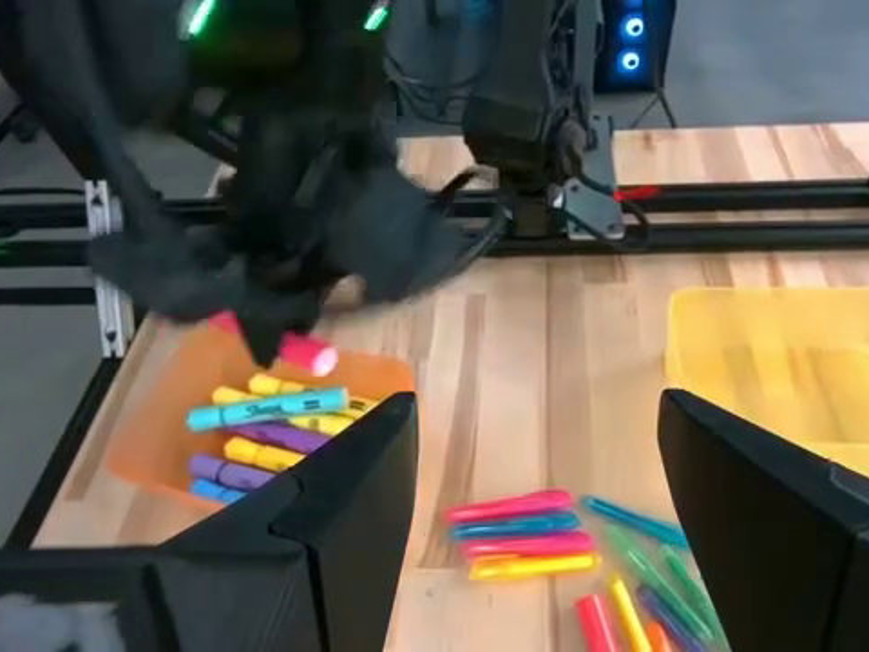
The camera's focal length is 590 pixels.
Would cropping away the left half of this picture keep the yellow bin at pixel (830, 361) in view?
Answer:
yes
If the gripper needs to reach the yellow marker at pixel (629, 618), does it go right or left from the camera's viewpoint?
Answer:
right
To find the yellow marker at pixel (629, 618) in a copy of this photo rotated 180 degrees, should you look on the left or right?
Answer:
left
